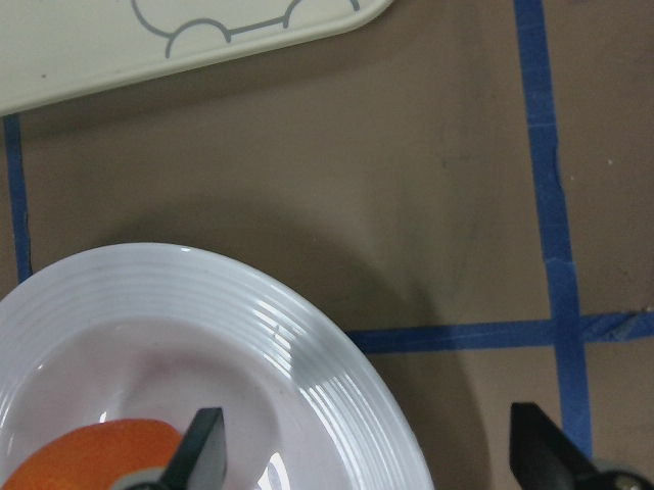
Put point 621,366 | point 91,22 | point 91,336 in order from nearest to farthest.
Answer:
point 621,366 < point 91,336 < point 91,22

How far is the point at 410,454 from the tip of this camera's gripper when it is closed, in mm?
20

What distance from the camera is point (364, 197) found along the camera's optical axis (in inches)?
7.55

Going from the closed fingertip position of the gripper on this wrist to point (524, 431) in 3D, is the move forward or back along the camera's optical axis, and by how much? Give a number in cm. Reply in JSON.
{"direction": "back", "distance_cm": 2.6}

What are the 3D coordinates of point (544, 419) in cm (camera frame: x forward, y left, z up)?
(13.1, -5.9, -4.8)

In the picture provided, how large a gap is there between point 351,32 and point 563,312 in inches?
5.35

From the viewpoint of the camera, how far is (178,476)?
0.111m

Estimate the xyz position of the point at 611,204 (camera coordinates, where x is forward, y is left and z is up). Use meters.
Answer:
(0.169, -0.101, 0.014)

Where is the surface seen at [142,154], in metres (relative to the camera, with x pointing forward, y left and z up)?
(0.217, 0.085, 0.041)

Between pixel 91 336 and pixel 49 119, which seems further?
pixel 49 119

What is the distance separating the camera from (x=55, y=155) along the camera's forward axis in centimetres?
23.0

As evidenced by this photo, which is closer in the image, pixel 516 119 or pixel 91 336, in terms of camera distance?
pixel 516 119

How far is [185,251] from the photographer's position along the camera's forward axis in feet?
0.588

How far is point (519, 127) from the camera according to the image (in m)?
0.176

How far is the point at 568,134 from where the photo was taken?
17.2 centimetres

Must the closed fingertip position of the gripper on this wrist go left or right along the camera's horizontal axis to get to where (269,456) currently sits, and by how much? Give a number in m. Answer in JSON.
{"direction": "left", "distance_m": 0.037}

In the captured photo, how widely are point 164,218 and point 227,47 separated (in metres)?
0.080

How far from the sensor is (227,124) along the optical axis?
0.206 meters

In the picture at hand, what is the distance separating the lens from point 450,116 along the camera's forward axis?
182 millimetres

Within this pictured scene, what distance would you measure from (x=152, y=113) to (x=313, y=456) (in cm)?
16.3

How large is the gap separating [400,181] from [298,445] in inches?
4.43

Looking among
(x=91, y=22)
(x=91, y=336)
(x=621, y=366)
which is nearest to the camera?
(x=621, y=366)

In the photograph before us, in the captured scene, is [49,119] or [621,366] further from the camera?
[49,119]

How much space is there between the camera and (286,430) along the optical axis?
191 millimetres

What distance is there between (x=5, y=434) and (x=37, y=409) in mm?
19

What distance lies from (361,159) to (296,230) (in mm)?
39

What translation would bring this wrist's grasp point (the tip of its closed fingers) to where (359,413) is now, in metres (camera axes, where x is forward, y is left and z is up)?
(0.005, 0.001, -0.001)
